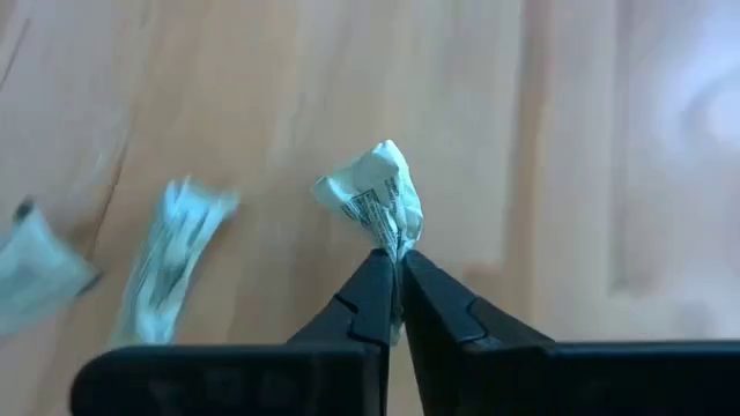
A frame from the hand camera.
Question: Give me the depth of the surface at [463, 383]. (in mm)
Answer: 61 millimeters

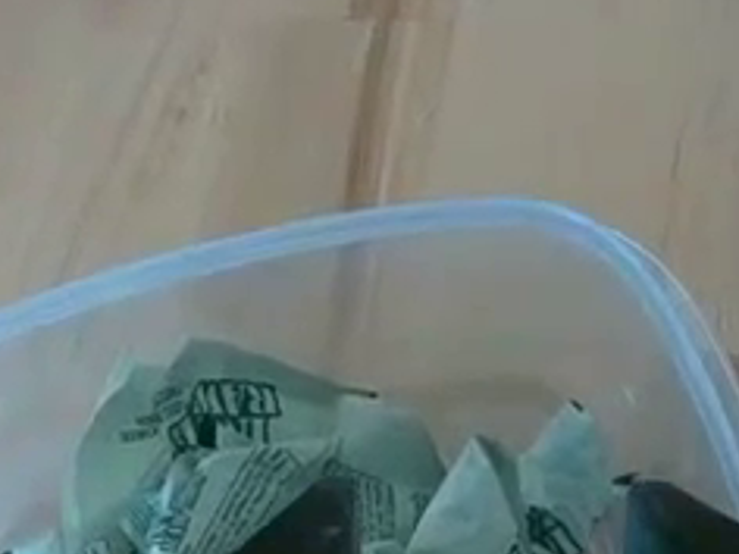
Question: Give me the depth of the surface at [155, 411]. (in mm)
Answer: 150 millimeters

